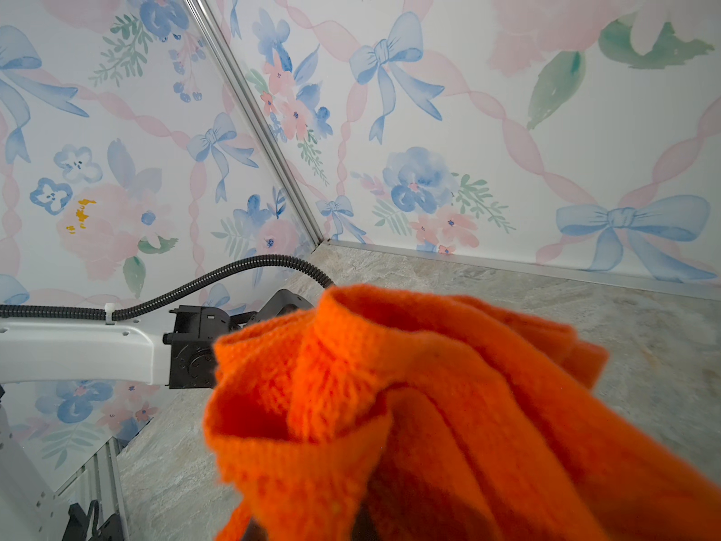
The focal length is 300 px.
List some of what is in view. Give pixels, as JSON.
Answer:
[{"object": "orange cloth", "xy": [414, 397]}]

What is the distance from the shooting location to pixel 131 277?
1.971 ft

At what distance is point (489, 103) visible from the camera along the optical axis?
47.0 cm

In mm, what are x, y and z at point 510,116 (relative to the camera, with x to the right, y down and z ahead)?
(206, -203, 467)

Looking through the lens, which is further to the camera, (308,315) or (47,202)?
(47,202)

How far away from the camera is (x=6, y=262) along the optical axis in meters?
0.448

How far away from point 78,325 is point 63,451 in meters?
0.557

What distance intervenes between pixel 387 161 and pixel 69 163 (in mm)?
622

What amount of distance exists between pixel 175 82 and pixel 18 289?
0.503 m

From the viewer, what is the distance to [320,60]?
57.1 cm

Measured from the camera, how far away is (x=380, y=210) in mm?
736

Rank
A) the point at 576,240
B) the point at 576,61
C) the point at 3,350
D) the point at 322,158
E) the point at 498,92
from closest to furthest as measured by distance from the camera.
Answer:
the point at 3,350 < the point at 576,61 < the point at 498,92 < the point at 576,240 < the point at 322,158

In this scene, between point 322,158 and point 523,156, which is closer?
point 523,156

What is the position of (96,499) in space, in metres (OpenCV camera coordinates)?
(-0.462, 0.375, 0.461)

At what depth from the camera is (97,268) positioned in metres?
0.552

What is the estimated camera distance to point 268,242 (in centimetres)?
85.2

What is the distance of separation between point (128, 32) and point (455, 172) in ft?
2.282

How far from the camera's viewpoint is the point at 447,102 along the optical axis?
0.499 m
